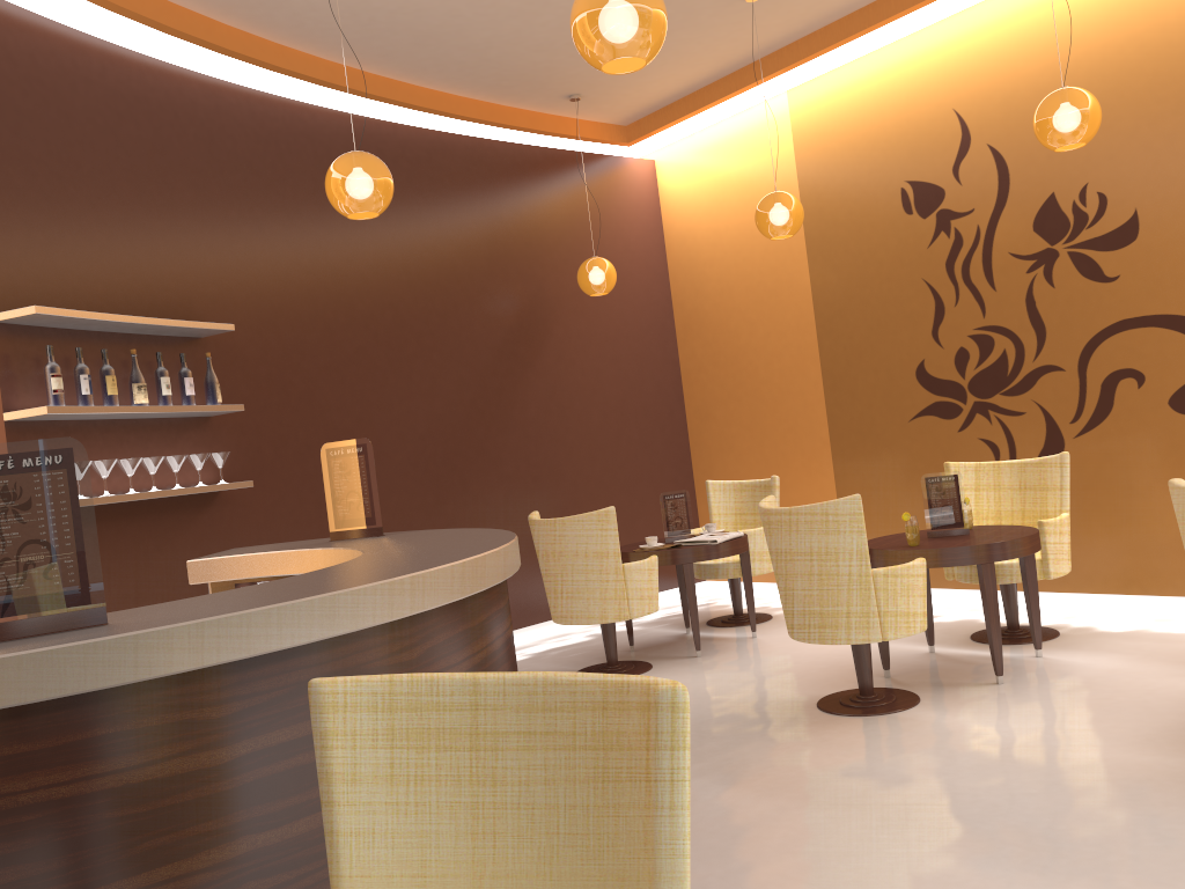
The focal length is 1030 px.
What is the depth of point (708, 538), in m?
6.545
